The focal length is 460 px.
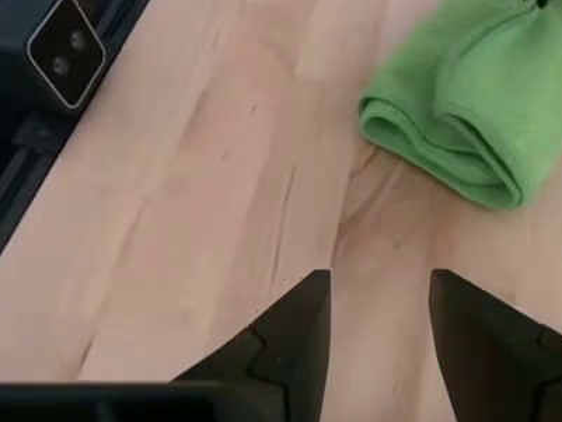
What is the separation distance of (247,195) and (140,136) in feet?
0.223

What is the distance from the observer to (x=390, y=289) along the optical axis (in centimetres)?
21.4

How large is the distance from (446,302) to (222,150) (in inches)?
7.11

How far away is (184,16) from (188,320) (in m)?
0.192

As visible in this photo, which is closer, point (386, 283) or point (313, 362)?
point (313, 362)

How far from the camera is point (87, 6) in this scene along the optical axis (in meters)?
0.261

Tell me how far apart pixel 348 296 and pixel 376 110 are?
95 mm

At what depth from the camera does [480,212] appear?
231 mm

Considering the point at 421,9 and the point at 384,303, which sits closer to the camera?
the point at 384,303

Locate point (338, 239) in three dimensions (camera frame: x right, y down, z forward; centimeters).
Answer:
(2.9, 1.4, 22.7)

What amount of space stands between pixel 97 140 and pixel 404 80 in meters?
0.165

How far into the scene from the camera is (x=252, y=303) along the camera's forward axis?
0.214 metres

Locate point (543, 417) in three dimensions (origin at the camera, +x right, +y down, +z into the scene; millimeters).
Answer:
(35, 27, 56)

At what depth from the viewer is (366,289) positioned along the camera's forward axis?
8.46 inches

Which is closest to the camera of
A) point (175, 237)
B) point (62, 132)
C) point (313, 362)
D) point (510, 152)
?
point (313, 362)

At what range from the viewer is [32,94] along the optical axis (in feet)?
0.770

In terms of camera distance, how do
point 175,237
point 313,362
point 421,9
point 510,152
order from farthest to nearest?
1. point 421,9
2. point 175,237
3. point 510,152
4. point 313,362

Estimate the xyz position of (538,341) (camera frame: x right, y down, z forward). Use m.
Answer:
(0.039, 0.020, 0.065)

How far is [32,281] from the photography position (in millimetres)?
222

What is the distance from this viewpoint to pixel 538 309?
0.679 ft

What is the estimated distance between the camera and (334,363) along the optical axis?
0.658 feet

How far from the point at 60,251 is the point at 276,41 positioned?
0.556ft

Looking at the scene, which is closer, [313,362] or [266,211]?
[313,362]
